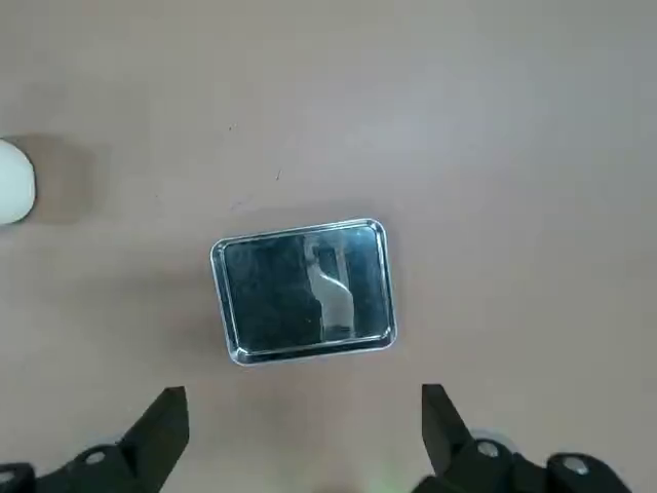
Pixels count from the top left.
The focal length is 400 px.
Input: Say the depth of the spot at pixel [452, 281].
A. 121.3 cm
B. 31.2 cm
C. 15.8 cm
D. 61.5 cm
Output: D
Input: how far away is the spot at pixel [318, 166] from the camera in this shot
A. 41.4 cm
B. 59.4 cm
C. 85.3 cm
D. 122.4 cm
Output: B
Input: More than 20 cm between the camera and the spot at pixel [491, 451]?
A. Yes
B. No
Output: B
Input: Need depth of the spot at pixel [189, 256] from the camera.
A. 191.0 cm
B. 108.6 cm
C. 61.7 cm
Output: C
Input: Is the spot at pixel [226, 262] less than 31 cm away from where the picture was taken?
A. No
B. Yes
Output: A
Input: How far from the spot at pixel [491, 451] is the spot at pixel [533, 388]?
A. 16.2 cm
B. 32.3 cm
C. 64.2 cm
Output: C
